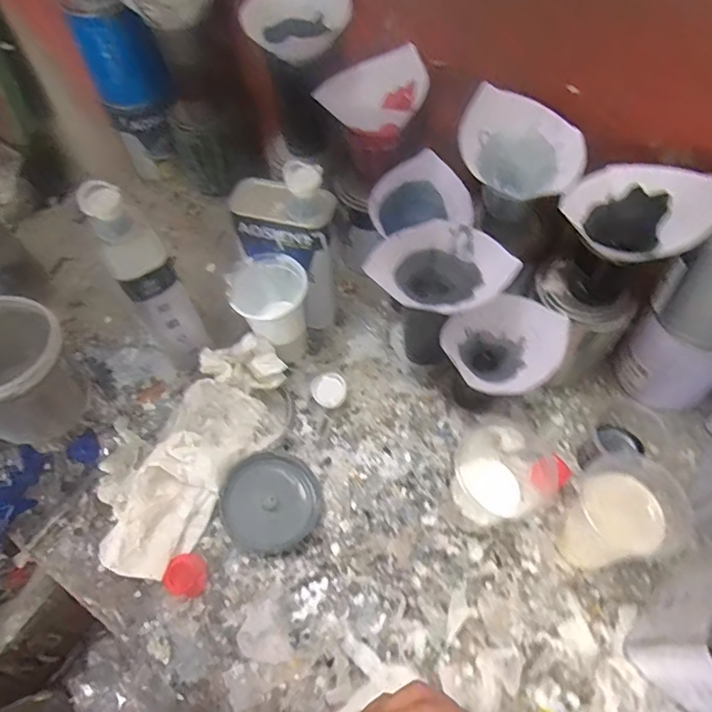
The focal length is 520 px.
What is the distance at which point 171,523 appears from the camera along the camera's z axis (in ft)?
1.773

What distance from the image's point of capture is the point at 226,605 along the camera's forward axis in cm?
51.7

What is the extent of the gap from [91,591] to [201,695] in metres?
0.156

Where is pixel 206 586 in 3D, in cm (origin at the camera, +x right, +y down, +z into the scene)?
(-15.2, 23.4, 52.8)

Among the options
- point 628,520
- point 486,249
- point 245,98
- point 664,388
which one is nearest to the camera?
point 628,520

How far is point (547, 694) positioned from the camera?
0.470 m

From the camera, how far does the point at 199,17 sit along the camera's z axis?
0.605 meters

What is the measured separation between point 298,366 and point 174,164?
0.422 metres

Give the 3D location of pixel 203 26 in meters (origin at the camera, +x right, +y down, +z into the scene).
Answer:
(-0.183, -0.395, 0.624)

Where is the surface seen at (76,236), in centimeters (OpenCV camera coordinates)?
(-42.3, -18.1, 78.9)

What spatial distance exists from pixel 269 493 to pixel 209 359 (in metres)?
0.176

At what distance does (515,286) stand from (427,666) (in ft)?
1.351

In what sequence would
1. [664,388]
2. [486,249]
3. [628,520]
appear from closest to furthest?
[628,520] → [486,249] → [664,388]

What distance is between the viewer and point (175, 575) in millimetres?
526

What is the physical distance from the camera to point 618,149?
51.7 centimetres

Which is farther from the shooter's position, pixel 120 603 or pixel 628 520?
pixel 120 603

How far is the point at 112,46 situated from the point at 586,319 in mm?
674

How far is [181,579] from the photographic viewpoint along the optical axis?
526 mm

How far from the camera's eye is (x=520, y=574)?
52.6 centimetres

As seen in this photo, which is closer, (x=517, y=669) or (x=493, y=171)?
(x=517, y=669)

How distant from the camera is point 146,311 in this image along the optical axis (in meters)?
0.562

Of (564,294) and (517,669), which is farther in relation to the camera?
(564,294)

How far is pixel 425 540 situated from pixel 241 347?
0.294 meters
